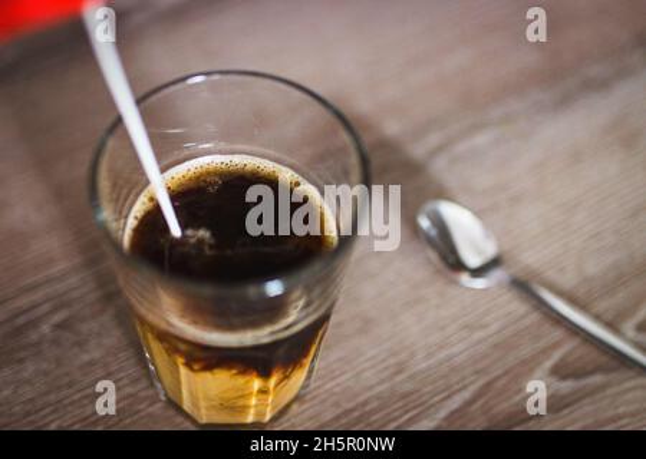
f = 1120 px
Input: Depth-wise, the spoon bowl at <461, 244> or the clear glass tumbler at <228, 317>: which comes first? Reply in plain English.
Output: In the depth comparison of the spoon bowl at <461, 244> and the clear glass tumbler at <228, 317>, the closer one is the clear glass tumbler.
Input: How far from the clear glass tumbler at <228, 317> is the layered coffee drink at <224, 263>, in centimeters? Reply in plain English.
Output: In the real scene, the layered coffee drink at <224, 263> and the clear glass tumbler at <228, 317> are separated by 2.6 centimetres, point to point.
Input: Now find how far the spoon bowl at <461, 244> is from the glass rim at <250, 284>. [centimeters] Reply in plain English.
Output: Between the glass rim at <250, 284> and the spoon bowl at <461, 244>, the distance is 13.6 centimetres.
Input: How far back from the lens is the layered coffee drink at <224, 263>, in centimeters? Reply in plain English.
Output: The layered coffee drink at <224, 263> sits 35.6 centimetres from the camera.
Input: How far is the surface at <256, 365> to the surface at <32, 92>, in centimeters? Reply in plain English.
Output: Going straight from the surface at <256, 365> to the surface at <32, 92> covers 18.4 centimetres.
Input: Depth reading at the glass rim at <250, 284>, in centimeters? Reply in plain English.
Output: In this image, the depth of the glass rim at <250, 284> is roughly 32.0 centimetres.
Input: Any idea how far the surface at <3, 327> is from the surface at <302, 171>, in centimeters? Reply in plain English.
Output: Taking depth into account, the surface at <3, 327> and the surface at <302, 171> are 12.4 centimetres apart.
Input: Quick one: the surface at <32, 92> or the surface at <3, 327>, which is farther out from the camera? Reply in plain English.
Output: From the camera's viewpoint, the farther of the surface at <3, 327> and the surface at <32, 92> is the surface at <32, 92>.
